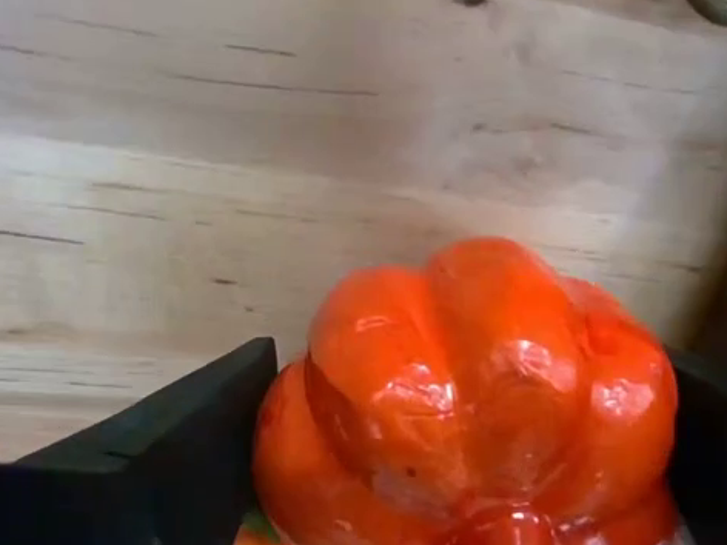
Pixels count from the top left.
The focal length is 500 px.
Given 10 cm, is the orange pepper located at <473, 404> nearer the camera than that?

Yep.

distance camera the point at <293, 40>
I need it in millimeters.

102 mm.

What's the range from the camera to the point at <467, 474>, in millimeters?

69 mm.

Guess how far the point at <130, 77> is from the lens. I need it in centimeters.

10.2 cm.

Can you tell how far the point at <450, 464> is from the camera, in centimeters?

6.8 cm.

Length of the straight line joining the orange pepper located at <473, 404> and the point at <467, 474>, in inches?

0.4 in.

